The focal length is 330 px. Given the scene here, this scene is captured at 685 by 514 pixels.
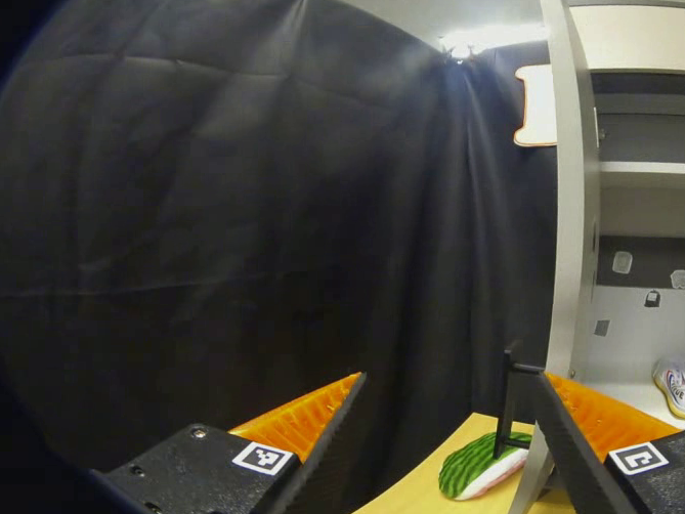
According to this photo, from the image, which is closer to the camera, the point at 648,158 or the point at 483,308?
the point at 648,158

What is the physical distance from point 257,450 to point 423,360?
810 mm

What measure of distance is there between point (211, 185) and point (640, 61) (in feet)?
2.177

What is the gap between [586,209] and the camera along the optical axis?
14.3cm

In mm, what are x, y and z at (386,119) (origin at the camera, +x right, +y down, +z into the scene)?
(86, -367, 708)

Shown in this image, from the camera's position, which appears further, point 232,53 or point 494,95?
point 494,95

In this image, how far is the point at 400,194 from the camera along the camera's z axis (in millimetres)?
753

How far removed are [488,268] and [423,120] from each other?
503mm

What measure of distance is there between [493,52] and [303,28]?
61.9 centimetres

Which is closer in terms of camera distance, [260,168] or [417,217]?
[260,168]

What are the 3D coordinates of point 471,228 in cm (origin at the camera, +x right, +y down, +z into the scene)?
(35.8, -8.9, 85.9)

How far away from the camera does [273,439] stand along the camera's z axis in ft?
0.307

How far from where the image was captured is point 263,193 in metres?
0.546

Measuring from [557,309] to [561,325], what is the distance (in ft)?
0.036

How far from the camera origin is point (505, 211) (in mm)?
786

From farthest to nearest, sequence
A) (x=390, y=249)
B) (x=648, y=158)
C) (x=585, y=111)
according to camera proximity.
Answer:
1. (x=390, y=249)
2. (x=648, y=158)
3. (x=585, y=111)

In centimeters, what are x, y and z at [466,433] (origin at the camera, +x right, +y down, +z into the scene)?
(29.6, 57.7, 75.6)

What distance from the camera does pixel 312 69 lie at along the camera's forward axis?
1.872ft

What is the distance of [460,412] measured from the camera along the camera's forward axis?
869mm

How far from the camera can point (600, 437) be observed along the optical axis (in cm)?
6.4

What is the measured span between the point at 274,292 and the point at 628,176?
599mm

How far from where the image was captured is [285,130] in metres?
0.555

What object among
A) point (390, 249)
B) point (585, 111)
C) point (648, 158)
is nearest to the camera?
point (585, 111)
